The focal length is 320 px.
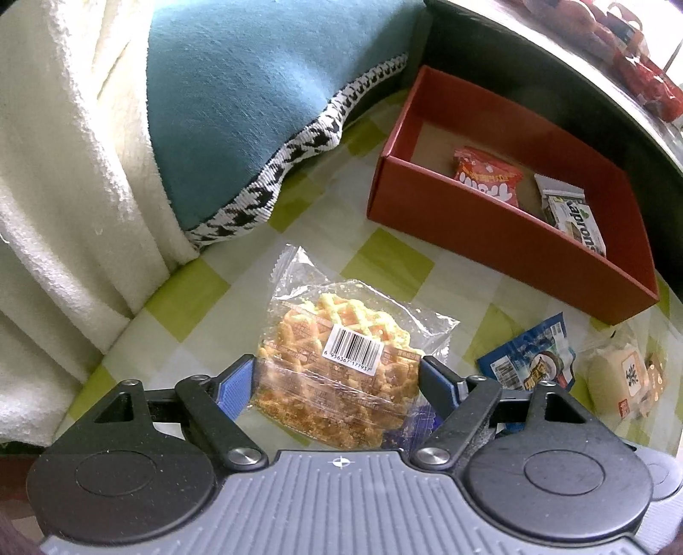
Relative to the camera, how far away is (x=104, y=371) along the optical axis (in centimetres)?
17.8

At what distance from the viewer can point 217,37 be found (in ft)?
0.405

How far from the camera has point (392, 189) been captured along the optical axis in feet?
0.695

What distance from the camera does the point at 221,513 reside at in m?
0.044

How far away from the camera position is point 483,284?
0.238 m

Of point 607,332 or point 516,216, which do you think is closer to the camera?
point 516,216

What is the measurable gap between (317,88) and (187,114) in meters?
0.091

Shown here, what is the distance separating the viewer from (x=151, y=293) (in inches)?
7.90

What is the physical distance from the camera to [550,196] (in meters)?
0.250

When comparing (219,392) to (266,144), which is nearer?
(219,392)

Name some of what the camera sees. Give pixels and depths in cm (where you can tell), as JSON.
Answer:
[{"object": "red snack bag", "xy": [487, 179], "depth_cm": 25.0}, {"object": "red box", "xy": [504, 239], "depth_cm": 21.1}, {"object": "teal cushion", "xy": [265, 98], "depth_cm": 14.8}, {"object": "cream blanket", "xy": [64, 171]}, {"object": "white-green bar", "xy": [572, 218], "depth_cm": 23.7}, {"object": "clear-wrapped waffle", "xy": [342, 363]}]

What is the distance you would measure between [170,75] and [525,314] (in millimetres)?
293

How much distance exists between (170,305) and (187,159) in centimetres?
10.8

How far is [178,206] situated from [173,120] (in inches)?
1.94

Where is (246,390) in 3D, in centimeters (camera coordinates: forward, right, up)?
(11.7, -3.6, -3.9)

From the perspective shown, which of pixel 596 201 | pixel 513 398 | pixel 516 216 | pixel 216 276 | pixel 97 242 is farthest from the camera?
pixel 596 201

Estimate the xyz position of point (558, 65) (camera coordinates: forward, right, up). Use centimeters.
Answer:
(20.8, 22.5, 23.0)

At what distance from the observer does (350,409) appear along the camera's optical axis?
0.132 metres
